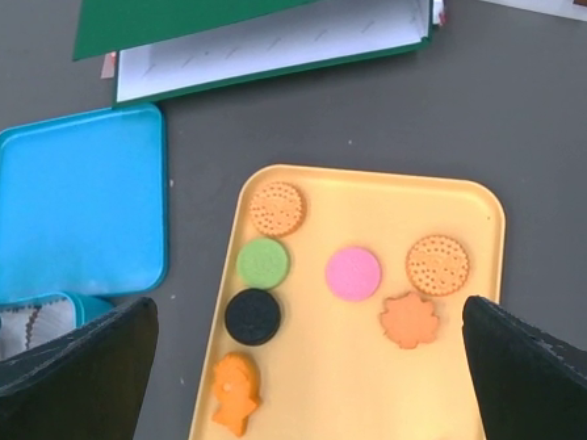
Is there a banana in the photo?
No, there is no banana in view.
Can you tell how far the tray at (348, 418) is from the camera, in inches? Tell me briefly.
15.2 inches, roughly.
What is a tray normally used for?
A tray is normally used for holding or carrying several items together.
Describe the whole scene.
A dark grey surface holds a pale orange tray with several small pieces on it, including round biscuit-like discs, plain green, pink and black discs, and two orange shapes. A blue tray sits to the left, and a green-edged container with a white interior is at the top. Two dark gripper fingers reach in from the lower corners.
